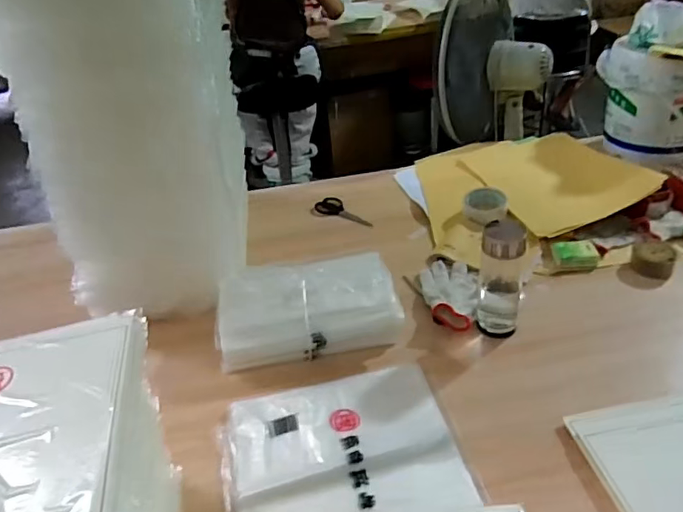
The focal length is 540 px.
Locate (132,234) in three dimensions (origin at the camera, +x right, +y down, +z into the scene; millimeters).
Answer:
(-384, -39, 997)

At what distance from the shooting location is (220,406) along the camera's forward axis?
0.884 meters

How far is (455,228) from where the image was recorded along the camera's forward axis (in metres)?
1.102

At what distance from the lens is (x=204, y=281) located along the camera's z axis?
3.544ft

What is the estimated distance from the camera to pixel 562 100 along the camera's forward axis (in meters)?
2.529

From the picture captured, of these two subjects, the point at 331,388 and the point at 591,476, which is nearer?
the point at 591,476

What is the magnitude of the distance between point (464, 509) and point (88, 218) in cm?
73.8

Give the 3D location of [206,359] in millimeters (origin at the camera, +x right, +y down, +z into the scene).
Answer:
(-236, 180, 945)

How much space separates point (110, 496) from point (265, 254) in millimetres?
798

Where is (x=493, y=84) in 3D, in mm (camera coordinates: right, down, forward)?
(391, -439, 1389)

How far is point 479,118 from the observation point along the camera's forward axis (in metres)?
1.498

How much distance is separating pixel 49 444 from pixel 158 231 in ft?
2.082

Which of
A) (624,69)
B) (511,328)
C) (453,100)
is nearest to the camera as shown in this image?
(511,328)

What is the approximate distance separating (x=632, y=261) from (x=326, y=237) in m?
0.599

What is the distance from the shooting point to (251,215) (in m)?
1.281

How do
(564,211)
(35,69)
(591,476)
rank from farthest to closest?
(564,211) > (35,69) > (591,476)

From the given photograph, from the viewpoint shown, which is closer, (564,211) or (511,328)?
(511,328)

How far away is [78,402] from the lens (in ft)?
1.532

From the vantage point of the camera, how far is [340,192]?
1.312m

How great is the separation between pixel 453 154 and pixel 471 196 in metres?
0.293

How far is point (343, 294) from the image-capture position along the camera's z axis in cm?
85.5

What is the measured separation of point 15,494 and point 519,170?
43.89 inches
